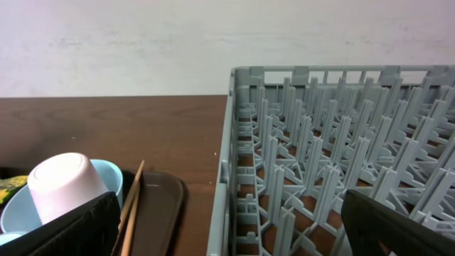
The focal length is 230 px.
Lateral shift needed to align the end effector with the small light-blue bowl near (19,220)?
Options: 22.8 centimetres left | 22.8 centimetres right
22.8 centimetres left
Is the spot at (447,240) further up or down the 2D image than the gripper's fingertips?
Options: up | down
down
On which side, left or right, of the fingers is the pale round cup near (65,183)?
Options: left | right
left
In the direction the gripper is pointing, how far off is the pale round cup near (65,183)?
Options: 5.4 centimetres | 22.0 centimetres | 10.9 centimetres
10.9 centimetres
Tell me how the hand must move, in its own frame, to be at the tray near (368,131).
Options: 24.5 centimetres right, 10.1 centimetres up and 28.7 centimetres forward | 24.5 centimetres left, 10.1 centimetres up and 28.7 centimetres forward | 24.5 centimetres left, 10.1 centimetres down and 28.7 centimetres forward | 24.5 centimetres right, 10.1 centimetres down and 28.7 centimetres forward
24.5 centimetres right, 10.1 centimetres down and 28.7 centimetres forward
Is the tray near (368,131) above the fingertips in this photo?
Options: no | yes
yes
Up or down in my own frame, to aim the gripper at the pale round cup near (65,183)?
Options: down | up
down
